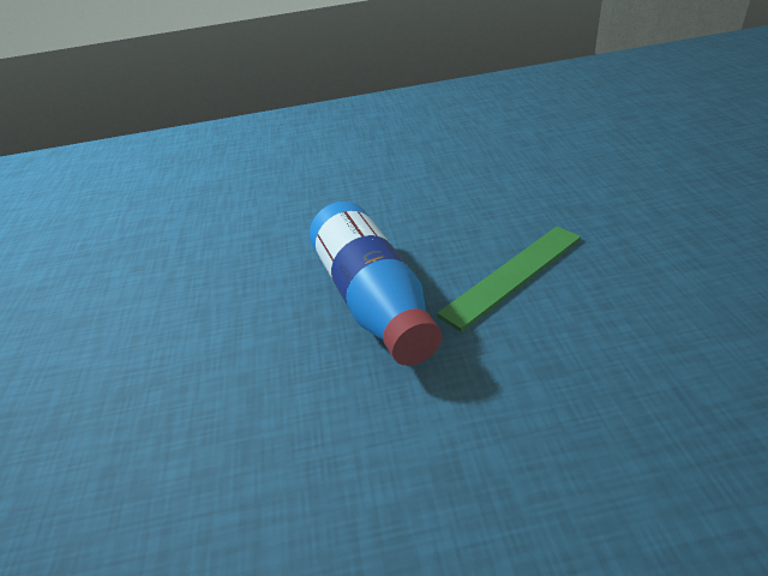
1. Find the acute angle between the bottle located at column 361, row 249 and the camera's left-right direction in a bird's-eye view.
67 deg
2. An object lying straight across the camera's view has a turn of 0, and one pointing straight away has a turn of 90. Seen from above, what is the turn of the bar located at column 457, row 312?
41 deg
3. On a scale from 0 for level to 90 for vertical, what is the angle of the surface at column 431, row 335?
90 deg
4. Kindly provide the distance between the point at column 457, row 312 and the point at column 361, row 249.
7 centimeters
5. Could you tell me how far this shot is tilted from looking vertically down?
50 deg
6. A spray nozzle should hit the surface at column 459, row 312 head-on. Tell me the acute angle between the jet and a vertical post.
0 deg
